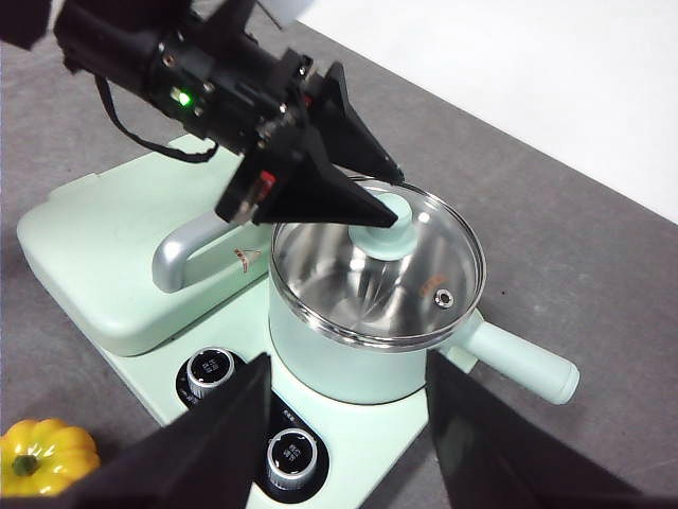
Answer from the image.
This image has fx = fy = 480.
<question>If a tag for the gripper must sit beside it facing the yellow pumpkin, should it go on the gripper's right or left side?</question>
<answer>left</answer>
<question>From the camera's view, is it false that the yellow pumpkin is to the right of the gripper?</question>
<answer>yes</answer>
